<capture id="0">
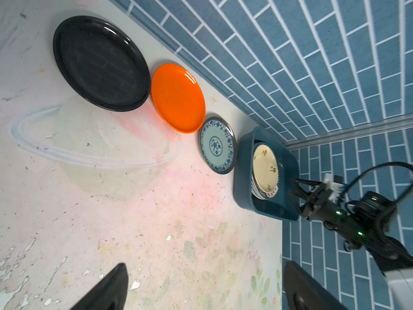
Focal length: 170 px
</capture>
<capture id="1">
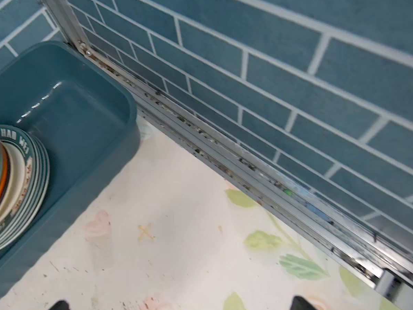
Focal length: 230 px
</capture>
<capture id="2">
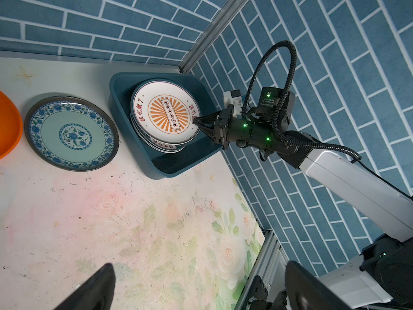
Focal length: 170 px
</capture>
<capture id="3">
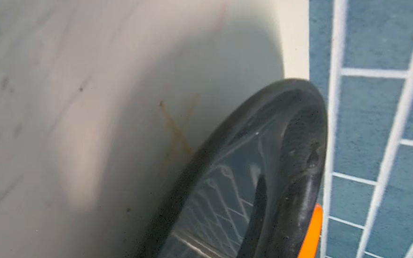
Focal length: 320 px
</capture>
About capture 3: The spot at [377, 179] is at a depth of 34.2cm.
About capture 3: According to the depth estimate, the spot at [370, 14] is 23.3cm from the camera.
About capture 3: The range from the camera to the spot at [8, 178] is 5.3cm.
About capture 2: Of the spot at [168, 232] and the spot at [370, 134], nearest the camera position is the spot at [168, 232].
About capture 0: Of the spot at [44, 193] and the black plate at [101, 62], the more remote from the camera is the black plate at [101, 62].
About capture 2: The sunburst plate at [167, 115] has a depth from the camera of 47.1cm.
